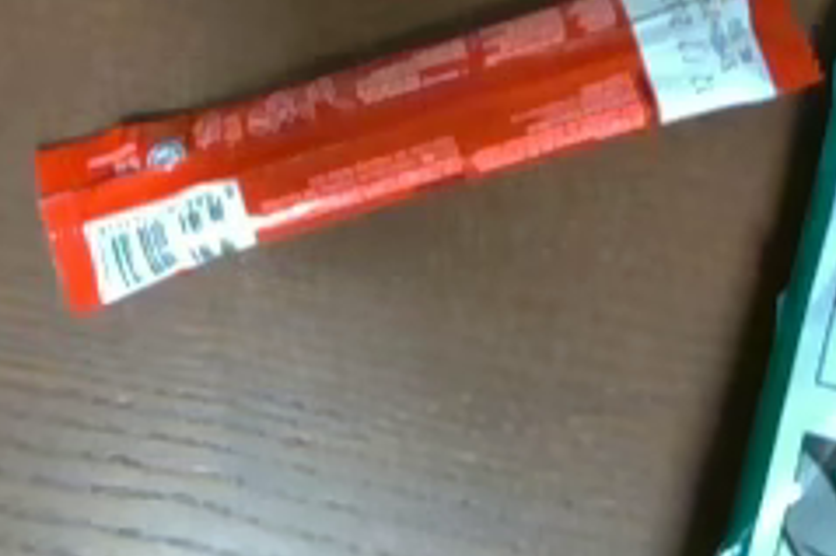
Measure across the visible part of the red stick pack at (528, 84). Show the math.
Actual span ≈ 15.7 cm
Opposite edges: (50, 234), (788, 4)
Span in pixels = sqrt((788 - 50)^2 + (234 - 4)^2) = 773 px
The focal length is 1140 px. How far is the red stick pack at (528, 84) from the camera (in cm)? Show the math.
Distance from the camera = focal length * actual span / span in pixels = 1140 * 15.7 / 773 = 23.2 cm
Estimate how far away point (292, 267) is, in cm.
23.3
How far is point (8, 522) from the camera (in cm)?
22.7
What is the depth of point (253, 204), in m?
0.23
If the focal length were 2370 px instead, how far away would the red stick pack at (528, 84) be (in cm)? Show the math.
Distance from the camera = focal length * actual span / span in pixels = 2370 * 15.7 / 773 = 48.1 cm
